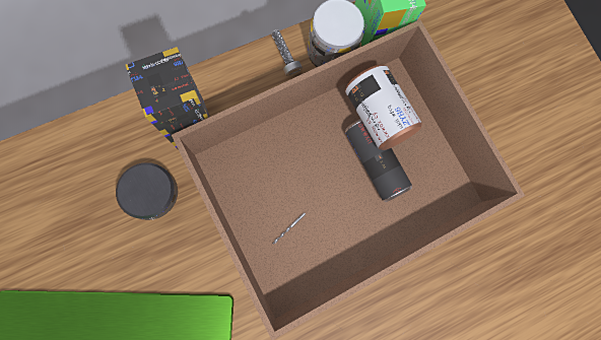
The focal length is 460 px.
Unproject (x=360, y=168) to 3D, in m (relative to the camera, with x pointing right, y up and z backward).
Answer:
(0.101, 0.002, -0.753)

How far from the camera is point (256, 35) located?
4.865 feet

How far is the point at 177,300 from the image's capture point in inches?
27.46

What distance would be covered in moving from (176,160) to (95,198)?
13.2cm

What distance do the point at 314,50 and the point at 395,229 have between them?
0.317 meters

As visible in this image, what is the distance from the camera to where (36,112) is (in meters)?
1.351

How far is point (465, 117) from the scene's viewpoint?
2.207ft

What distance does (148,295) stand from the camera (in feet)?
2.287

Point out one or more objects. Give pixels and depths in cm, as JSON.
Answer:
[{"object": "can", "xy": [146, 191], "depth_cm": 70.0}]

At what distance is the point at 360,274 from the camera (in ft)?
2.232

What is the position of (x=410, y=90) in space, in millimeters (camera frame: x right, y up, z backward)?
(191, 137, -780)

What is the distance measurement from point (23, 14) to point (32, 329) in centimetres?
63.6

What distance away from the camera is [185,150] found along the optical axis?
0.627m

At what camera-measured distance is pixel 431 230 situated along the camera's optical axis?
0.733m

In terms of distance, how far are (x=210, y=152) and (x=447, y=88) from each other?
0.384 metres
